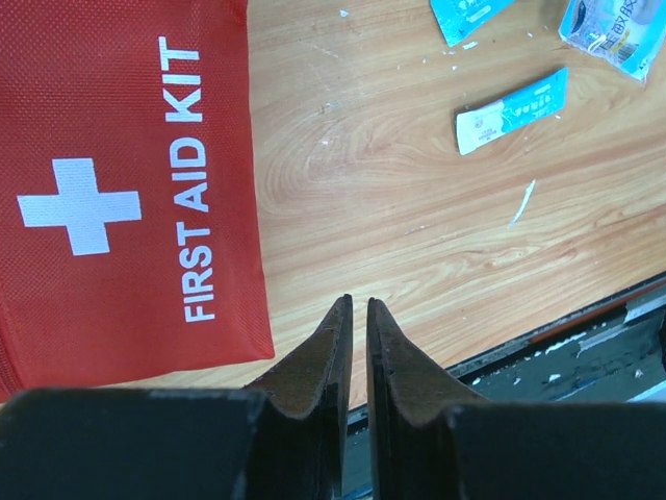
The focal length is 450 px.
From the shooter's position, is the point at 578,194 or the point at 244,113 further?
the point at 578,194

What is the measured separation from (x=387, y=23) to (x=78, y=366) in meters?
0.205

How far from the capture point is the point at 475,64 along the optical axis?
0.232m

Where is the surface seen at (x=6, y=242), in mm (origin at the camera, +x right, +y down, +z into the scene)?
(-111, -3, 160)

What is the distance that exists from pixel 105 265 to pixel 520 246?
246mm

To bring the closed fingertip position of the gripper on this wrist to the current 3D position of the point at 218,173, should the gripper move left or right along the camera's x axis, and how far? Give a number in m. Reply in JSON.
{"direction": "left", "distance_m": 0.052}

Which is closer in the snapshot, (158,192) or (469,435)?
(469,435)

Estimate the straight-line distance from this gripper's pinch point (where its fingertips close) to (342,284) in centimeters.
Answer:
11.3

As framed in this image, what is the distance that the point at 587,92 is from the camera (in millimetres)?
263

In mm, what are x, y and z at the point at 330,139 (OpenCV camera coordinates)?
(-1, -55, 224)

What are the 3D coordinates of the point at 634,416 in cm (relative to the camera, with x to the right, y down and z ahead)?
(2.3, 1.2, 3.2)

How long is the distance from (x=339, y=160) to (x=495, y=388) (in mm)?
234

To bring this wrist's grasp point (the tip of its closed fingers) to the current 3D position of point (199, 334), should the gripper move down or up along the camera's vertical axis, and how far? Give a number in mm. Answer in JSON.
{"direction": "down", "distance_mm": 20}

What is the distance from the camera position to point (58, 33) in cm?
14.1

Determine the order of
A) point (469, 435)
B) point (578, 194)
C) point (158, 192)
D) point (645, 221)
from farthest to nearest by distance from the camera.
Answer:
point (645, 221)
point (578, 194)
point (158, 192)
point (469, 435)

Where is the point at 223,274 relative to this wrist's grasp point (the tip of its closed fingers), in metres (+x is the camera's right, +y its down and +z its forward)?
(-0.056, -0.008, 0.048)

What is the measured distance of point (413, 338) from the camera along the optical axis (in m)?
0.299

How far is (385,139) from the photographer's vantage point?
234mm

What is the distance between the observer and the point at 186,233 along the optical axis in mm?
181

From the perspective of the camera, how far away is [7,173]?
15.1 cm

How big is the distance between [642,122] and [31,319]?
1.175 ft

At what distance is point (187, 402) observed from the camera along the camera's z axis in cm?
3.4

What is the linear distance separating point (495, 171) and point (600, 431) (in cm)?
25.3

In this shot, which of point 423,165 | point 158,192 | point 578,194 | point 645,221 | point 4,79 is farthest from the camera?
point 645,221

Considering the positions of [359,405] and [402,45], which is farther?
[359,405]

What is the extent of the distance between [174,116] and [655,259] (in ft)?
1.251

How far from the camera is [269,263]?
241 millimetres
